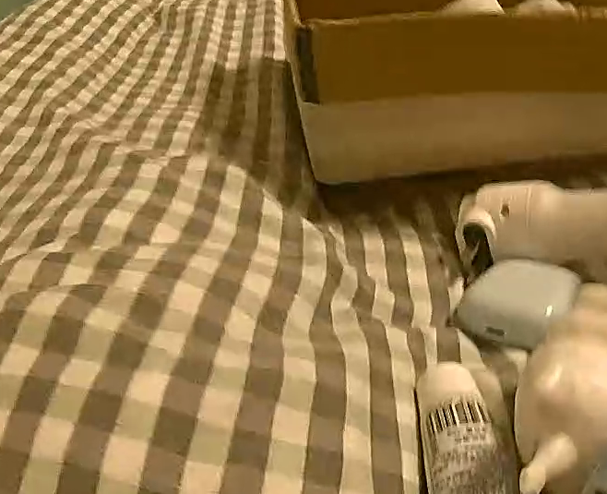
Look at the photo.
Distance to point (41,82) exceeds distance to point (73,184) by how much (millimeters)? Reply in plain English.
Taking point (73,184) as the reference, point (41,82) is farther away by 90 mm.

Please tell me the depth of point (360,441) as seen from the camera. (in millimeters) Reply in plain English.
Point (360,441) lies at roughly 142 mm from the camera.

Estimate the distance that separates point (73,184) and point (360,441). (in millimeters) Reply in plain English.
The Euclidean distance from point (73,184) to point (360,441) measures 173 mm.

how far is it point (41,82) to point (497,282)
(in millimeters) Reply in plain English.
Going straight from point (41,82) to point (497,282) covers 297 mm.

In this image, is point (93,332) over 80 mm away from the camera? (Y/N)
Y.

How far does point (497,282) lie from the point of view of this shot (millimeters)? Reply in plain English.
In this image, the depth of point (497,282) is roughly 231 mm.

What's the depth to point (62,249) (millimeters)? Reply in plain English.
The estimated depth of point (62,249) from the camera is 182 mm.

